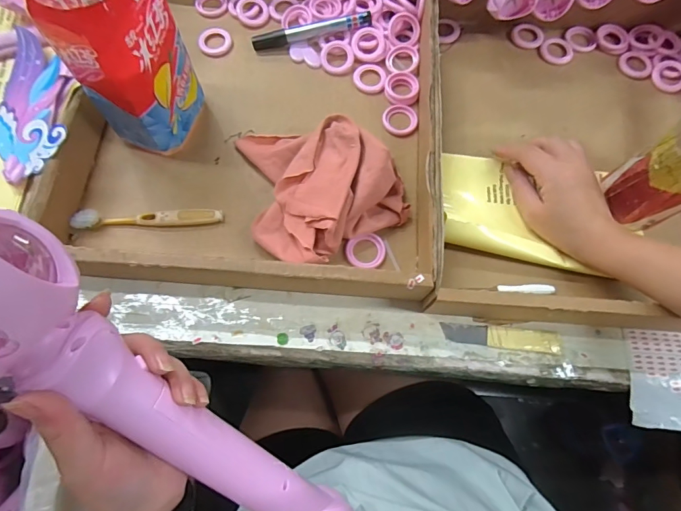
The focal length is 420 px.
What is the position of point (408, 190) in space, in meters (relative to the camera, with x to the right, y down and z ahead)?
(0.068, -0.066, 0.426)

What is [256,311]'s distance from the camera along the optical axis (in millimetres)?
387

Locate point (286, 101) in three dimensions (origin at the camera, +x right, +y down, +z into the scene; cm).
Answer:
(-6.0, -17.1, 46.6)

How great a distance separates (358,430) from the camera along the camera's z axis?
21.72 inches

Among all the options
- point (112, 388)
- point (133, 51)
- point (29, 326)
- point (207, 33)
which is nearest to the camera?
point (29, 326)

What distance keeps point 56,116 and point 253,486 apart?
0.369 meters

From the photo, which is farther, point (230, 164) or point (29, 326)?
point (230, 164)

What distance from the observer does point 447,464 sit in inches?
15.88

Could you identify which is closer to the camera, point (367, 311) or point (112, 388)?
point (112, 388)

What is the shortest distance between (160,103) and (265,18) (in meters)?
0.202

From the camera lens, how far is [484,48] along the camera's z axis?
0.496m

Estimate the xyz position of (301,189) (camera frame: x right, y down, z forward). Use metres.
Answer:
(-0.036, -0.061, 0.390)

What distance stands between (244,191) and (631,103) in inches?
17.43

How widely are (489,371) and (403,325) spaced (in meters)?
0.086

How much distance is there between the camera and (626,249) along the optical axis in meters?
0.350

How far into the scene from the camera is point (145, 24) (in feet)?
1.060

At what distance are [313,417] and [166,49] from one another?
45.7 cm

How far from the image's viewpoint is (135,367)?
244 mm

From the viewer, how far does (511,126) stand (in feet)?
1.484

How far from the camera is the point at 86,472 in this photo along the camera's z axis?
221 mm

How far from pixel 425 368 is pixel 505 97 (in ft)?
1.007

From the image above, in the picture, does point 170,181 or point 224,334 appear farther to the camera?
point 170,181

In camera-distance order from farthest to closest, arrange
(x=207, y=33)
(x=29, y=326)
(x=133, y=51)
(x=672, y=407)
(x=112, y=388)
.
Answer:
1. (x=207, y=33)
2. (x=672, y=407)
3. (x=133, y=51)
4. (x=112, y=388)
5. (x=29, y=326)
